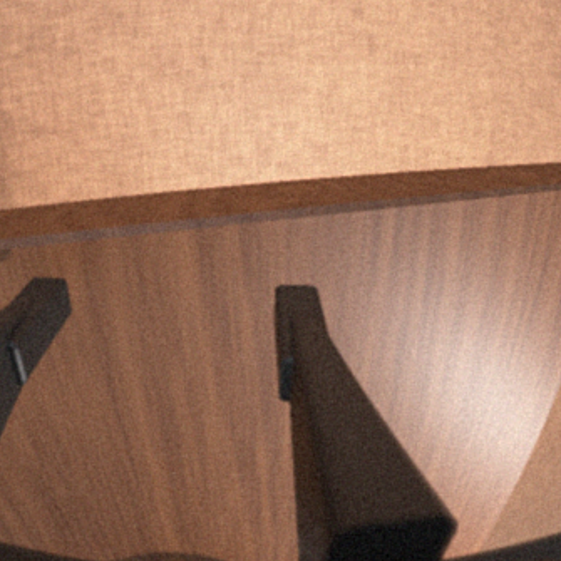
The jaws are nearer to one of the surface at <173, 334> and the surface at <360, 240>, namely the surface at <173, 334>.
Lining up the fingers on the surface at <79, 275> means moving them 0.025 m left and 0.002 m up.
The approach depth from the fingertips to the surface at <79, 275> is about 0.010 m.
